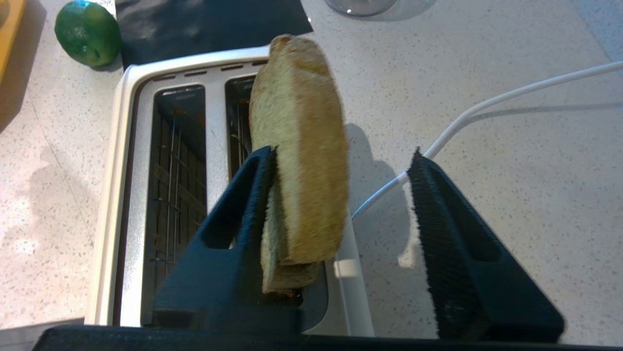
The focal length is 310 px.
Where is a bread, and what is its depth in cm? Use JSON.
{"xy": [295, 116], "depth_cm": 10.1}
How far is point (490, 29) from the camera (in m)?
0.413
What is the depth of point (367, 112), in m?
0.371
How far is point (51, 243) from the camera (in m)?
0.321
